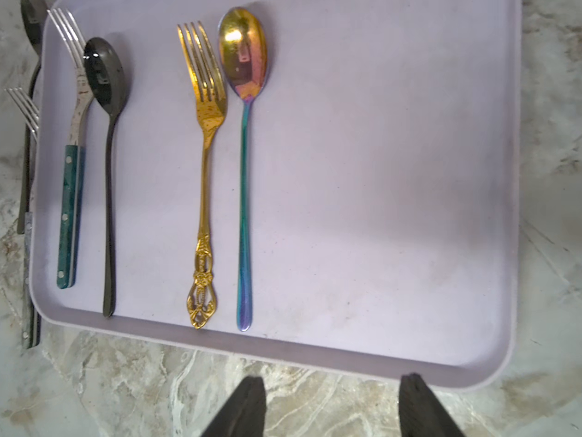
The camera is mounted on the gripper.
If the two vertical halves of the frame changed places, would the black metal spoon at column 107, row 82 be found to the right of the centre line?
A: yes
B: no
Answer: A
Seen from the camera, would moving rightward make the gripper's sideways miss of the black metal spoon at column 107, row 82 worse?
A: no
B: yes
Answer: B
